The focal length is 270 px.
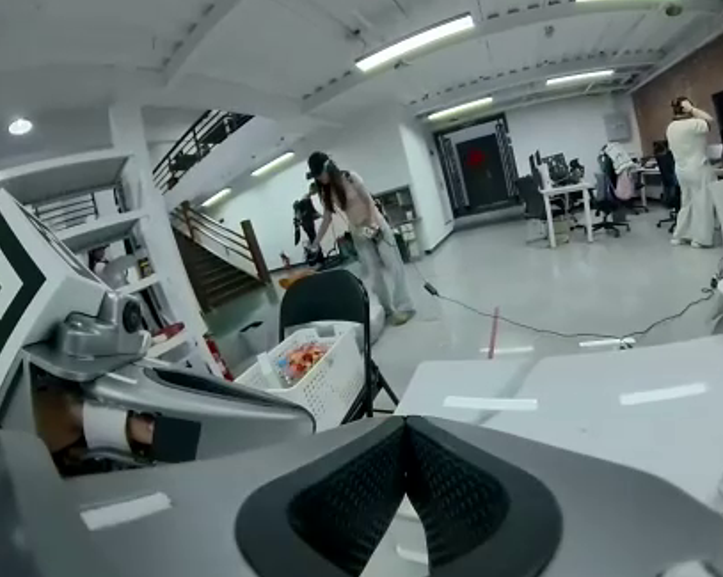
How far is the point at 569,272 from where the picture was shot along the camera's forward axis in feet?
6.76

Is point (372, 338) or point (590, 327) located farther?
point (372, 338)

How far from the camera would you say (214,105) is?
2.48 m

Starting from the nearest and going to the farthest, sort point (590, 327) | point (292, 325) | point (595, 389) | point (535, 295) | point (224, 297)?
1. point (595, 389)
2. point (292, 325)
3. point (590, 327)
4. point (535, 295)
5. point (224, 297)

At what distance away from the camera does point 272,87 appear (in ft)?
9.58

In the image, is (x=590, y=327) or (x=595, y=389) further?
(x=590, y=327)

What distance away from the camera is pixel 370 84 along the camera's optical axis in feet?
11.15

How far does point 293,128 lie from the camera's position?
14.732 feet

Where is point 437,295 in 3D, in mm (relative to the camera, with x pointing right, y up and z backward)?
(748, -73, -2565)

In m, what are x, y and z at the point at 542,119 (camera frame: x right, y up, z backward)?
(3.509, 3.441, -4.064)

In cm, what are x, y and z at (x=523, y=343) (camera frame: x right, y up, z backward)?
(97.5, -34.5, -143.3)

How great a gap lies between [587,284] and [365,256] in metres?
1.93

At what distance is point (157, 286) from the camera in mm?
1986

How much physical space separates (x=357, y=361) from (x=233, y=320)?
11.000 ft

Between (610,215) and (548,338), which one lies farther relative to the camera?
(610,215)

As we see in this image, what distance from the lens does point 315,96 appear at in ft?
10.92

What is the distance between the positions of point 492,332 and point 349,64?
347.0 centimetres

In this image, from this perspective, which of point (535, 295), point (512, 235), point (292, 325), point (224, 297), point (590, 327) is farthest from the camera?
point (224, 297)

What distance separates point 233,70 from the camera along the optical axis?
2.32 meters

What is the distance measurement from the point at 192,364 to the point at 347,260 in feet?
11.42

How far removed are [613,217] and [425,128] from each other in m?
4.11

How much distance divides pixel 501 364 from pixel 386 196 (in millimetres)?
4296

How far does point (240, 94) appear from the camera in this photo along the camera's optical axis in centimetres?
270.2
